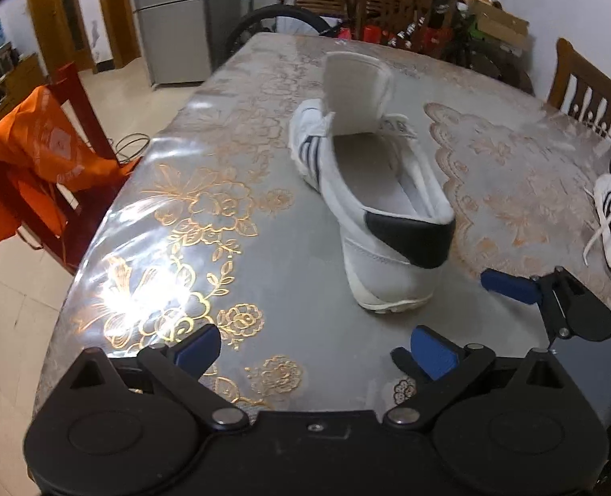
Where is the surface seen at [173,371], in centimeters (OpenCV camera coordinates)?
(-4.0, 3.6, 7.7)

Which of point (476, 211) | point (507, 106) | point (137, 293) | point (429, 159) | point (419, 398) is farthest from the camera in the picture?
point (507, 106)

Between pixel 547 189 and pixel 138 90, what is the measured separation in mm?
2521

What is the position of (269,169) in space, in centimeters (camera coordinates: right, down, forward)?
(-3.5, -7.6, 28.2)

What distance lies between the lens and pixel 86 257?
23.4 centimetres

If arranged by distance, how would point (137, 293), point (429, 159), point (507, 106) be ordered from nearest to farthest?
point (137, 293) → point (429, 159) → point (507, 106)

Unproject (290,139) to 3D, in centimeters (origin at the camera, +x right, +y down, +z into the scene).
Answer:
(-1.6, -10.6, 27.8)

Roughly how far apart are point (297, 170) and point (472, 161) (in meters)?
0.20

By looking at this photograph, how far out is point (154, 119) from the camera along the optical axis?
5.192 ft

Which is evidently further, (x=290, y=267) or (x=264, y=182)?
(x=264, y=182)

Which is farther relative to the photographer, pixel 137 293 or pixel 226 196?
pixel 226 196

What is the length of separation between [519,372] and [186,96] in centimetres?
211.6

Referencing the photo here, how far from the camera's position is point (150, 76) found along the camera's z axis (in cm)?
170.4

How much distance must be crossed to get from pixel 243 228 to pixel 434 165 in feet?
0.68

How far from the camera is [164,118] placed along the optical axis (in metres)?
1.57

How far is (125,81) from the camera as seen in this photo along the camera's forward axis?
6.444ft

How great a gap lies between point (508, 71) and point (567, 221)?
161.4cm

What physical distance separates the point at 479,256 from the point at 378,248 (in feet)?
0.42

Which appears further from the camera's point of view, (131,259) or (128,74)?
(128,74)

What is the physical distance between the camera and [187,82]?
179.7 cm

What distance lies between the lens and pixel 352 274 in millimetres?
196

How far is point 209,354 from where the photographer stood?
127 mm

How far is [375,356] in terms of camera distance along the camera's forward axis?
19.3cm
